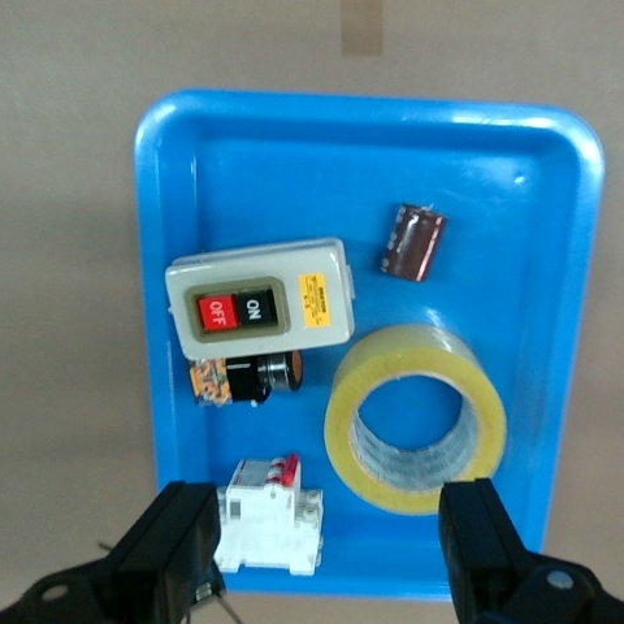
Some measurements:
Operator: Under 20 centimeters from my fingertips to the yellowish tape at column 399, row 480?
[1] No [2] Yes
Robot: [2] Yes
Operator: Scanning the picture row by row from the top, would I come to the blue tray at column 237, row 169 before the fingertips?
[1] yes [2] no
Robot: [1] yes
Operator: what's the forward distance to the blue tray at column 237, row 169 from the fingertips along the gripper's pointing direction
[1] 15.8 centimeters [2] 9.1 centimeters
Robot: [1] 15.8 centimeters
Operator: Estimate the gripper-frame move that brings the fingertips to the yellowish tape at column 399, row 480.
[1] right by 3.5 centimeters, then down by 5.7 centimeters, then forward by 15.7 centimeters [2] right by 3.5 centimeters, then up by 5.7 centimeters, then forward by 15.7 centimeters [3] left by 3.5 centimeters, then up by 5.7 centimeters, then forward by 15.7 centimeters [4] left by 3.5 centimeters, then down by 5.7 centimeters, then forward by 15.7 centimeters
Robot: [1] right by 3.5 centimeters, then down by 5.7 centimeters, then forward by 15.7 centimeters
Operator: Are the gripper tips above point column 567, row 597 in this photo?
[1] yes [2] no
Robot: [1] yes
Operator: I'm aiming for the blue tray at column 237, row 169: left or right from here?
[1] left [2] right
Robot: [1] left
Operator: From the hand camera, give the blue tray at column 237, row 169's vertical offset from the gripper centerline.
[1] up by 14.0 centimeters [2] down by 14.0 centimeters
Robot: [1] up by 14.0 centimeters
